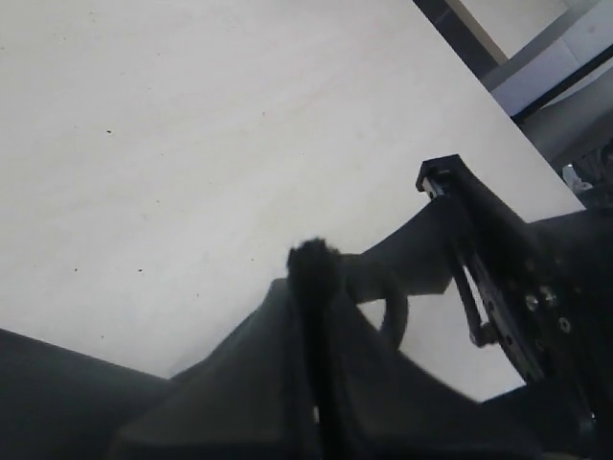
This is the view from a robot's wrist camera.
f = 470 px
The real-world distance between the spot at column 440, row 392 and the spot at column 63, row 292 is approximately 23.7 centimeters.
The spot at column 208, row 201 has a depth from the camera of 34.1 centimeters.
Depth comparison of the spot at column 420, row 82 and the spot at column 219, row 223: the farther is the spot at column 420, row 82.
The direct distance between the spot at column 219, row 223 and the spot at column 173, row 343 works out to 9.3 centimeters.
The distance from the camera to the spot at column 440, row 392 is 6.8 centimeters.
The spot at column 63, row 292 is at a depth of 25.3 centimeters.
